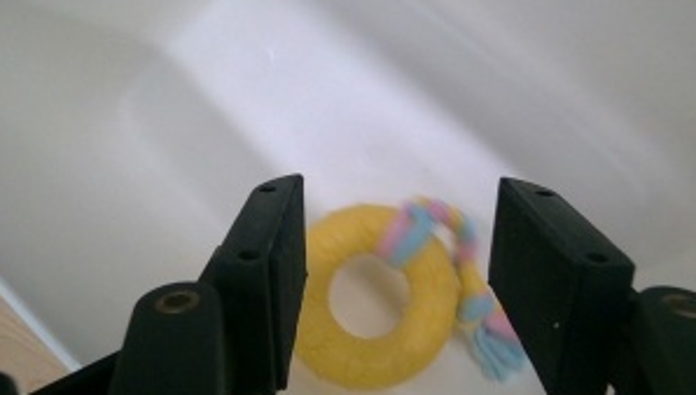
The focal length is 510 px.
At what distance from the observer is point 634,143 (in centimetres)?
22.9

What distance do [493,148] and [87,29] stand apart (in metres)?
0.193

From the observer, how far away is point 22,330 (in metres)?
0.240

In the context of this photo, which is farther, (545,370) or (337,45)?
(337,45)

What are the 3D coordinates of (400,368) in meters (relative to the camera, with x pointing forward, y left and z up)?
(0.204, -0.021, -0.069)

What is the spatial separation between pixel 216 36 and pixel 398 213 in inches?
5.35

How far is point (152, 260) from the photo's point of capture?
0.226 m

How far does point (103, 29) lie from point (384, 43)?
13.2cm

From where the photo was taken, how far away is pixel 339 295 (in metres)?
0.236

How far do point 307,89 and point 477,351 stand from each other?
0.488ft

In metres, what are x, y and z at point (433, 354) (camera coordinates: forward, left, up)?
(0.207, -0.035, -0.064)

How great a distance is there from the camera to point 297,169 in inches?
9.76

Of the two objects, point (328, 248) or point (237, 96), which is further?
point (237, 96)

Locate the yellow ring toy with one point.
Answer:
[372,309]

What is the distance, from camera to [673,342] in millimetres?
62

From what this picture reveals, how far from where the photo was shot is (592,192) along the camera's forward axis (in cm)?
23.4

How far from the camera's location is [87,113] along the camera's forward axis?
237 mm
